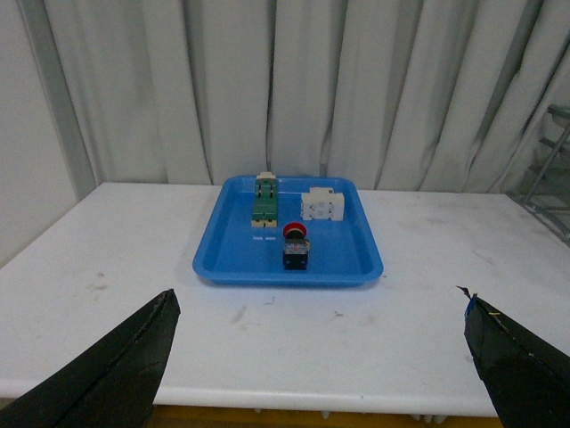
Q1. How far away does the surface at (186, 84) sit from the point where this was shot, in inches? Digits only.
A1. 24.6

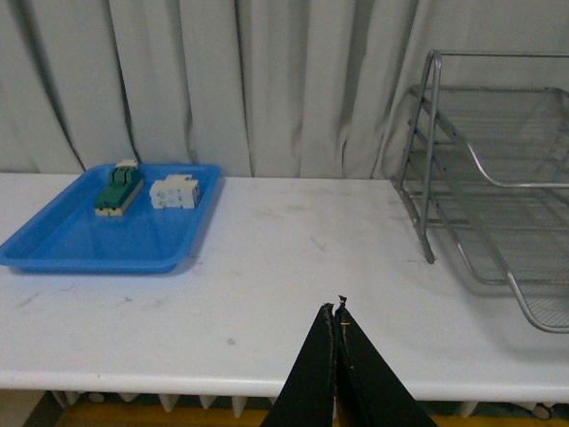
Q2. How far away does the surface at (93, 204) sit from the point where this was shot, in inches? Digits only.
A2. 25.0

